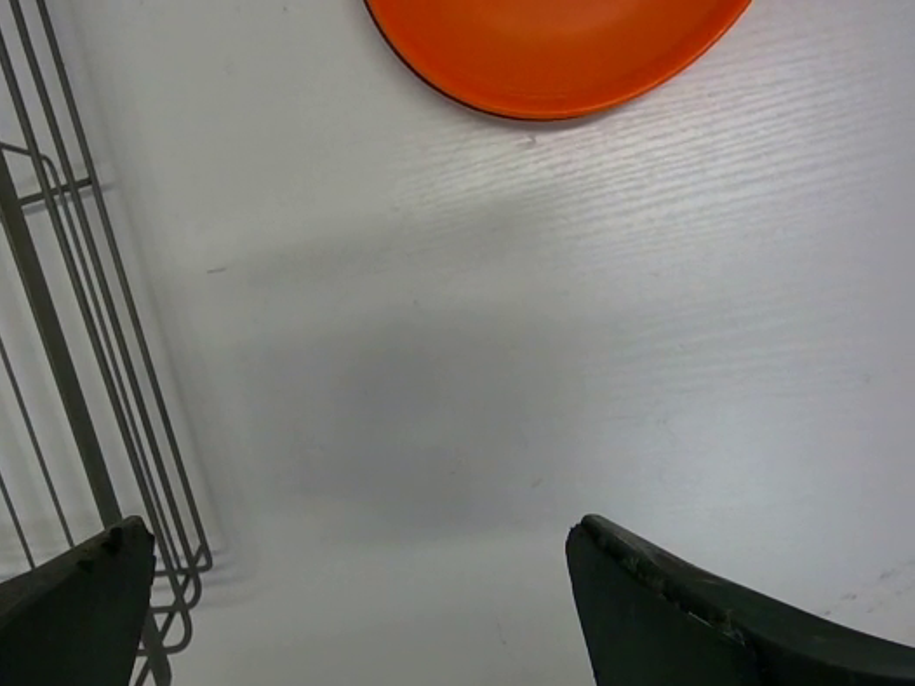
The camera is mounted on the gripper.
side-to-side offset of the orange plate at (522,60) from fingertips
[mm] Around 61 millimeters to the right.
What forward distance along the gripper's axis separates the fingertips from the orange plate in mm? Close to 186 millimeters.
